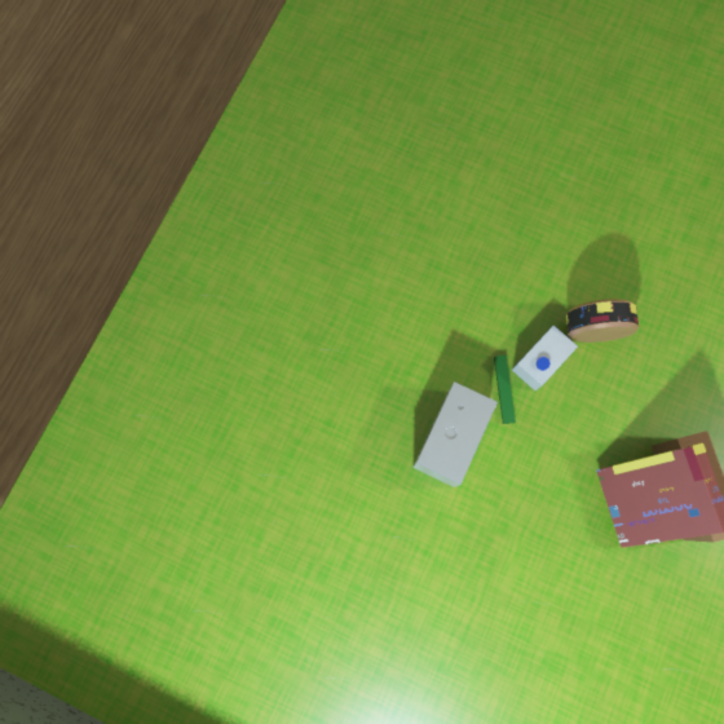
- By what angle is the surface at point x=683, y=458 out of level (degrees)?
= 52
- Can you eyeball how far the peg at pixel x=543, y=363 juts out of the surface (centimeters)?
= 0.7
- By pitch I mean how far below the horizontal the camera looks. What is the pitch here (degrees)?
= 77
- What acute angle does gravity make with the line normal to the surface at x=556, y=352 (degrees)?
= 1
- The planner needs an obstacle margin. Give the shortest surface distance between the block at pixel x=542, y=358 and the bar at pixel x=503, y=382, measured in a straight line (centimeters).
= 0.6
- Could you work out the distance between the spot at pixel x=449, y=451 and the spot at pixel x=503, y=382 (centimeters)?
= 13.8
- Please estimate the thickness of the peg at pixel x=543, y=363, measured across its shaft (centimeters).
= 1.7
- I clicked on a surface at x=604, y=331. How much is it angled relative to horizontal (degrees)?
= 89
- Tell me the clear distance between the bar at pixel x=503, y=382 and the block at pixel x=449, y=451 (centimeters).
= 1.6
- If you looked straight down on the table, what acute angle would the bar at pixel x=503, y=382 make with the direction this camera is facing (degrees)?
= 2
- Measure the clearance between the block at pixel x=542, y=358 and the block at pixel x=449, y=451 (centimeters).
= 6.1
